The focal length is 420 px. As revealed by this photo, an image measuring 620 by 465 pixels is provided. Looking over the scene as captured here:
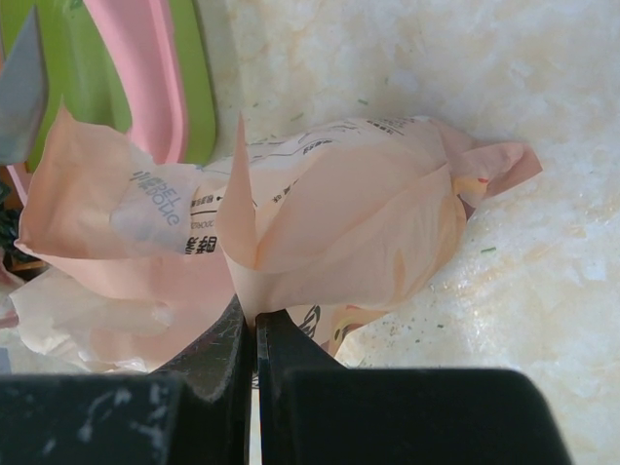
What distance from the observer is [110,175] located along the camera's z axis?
214mm

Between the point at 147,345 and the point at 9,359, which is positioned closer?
the point at 147,345

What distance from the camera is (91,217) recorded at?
0.661ft

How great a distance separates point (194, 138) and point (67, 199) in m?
0.21

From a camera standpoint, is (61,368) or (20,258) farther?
(61,368)

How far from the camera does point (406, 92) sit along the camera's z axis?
1.124ft

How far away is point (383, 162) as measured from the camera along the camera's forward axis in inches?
8.06

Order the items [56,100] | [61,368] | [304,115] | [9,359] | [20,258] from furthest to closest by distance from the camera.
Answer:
[9,359] > [61,368] > [20,258] > [56,100] > [304,115]

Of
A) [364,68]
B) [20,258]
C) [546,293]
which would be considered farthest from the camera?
[20,258]

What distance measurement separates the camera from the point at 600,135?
286 mm

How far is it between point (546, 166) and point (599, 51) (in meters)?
0.07

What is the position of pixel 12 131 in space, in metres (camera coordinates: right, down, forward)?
(-0.239, -0.082, 0.315)

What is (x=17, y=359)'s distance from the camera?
720 millimetres

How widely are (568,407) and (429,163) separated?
207mm

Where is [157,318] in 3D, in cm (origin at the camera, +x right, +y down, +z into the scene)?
(-6.7, 3.8, 17.9)

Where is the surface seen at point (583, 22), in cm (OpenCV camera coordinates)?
(17.4, -13.4, 28.5)

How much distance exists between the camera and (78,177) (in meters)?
0.21

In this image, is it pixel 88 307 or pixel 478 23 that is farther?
pixel 478 23

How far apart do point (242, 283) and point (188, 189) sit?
11.5 centimetres

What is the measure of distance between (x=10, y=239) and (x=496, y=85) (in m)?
0.62

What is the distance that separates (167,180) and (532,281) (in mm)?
257

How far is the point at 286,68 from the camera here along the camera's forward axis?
15.51 inches

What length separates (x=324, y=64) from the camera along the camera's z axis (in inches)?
14.79
